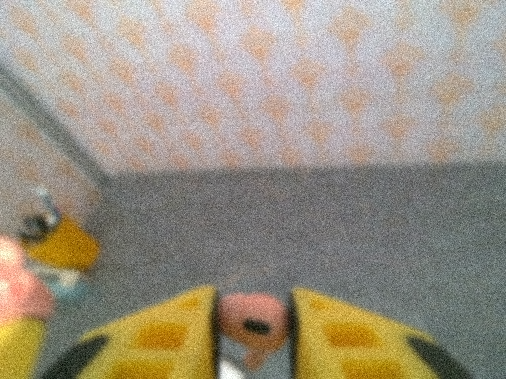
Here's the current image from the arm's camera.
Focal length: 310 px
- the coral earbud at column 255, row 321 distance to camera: 0.086 m
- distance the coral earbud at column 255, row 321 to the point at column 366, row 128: 0.543 m
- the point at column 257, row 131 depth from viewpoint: 0.637 m
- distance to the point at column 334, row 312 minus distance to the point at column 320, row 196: -0.541 m
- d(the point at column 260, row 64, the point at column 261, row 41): 0.041 m
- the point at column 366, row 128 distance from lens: 0.568 m
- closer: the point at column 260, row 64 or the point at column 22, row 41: the point at column 260, row 64
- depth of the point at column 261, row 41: 0.490 m
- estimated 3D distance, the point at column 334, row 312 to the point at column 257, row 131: 0.582 m
